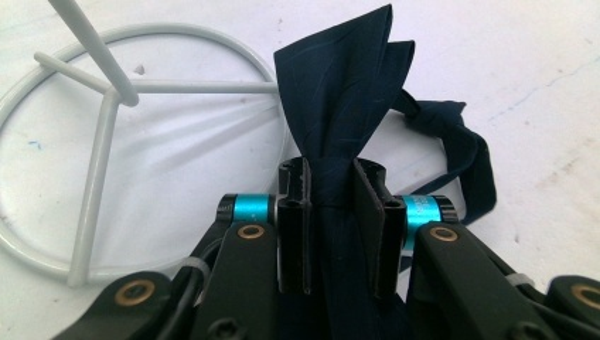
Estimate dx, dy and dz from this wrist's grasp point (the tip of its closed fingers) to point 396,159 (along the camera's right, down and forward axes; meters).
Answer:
(0.036, -0.012, 0.032)

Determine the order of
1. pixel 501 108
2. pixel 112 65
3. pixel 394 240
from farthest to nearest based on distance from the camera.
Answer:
pixel 501 108 > pixel 112 65 > pixel 394 240

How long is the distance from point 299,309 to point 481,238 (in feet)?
0.305

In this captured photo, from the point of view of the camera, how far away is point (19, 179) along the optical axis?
133mm

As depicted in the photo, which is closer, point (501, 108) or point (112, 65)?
point (112, 65)

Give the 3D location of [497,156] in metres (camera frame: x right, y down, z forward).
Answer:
(0.096, -0.006, 0.149)

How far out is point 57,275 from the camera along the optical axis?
0.114m

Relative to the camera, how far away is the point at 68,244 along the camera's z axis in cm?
12.2

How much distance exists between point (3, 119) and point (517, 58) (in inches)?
10.67

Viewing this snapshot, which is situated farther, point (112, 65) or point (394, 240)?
point (112, 65)

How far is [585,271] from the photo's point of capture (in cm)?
12.6

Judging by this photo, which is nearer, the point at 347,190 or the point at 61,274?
the point at 347,190

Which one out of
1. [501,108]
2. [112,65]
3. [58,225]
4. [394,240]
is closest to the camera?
[394,240]

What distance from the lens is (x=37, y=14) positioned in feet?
0.579

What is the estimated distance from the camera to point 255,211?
81mm

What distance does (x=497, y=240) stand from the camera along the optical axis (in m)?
0.130

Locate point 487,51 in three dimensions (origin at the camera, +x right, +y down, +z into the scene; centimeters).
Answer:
(11.1, -7.0, 18.0)

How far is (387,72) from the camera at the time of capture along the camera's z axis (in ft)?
0.298

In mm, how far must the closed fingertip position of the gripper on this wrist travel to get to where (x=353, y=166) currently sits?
26

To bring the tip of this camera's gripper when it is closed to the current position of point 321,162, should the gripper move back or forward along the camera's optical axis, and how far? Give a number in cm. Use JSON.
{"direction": "back", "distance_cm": 2.3}

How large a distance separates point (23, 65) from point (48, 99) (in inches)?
1.16

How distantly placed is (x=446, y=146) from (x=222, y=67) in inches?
4.77

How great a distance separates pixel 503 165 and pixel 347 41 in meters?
0.108

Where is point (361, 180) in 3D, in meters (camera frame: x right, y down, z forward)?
(0.016, 0.003, 0.082)

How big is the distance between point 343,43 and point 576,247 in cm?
13.3

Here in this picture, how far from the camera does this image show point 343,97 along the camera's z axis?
89mm

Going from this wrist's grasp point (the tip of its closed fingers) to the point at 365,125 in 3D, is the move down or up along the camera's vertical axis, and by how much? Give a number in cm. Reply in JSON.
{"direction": "up", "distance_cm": 2.1}
